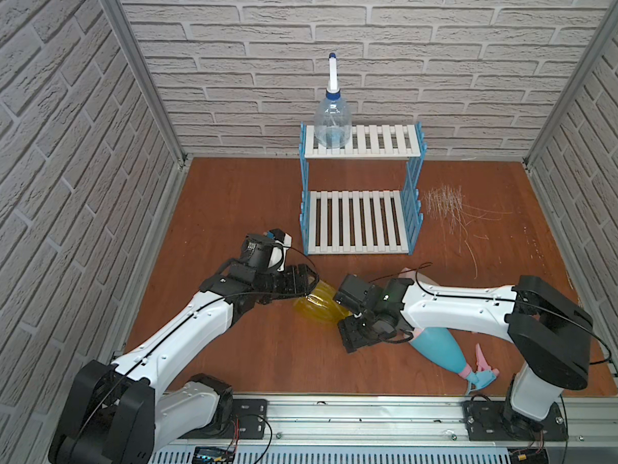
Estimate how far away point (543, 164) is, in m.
1.218
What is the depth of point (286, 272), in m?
0.762
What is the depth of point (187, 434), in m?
0.734
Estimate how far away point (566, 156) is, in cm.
109.6
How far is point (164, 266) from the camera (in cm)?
98.5
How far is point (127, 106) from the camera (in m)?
0.965
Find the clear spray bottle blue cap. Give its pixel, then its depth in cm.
(332, 121), 88.8 cm
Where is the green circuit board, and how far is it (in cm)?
(203, 456), 73.5 cm
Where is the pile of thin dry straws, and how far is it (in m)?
(448, 200), 1.123 m
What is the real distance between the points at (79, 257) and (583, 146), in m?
1.278
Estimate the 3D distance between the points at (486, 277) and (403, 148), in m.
0.413
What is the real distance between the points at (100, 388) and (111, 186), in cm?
57.6
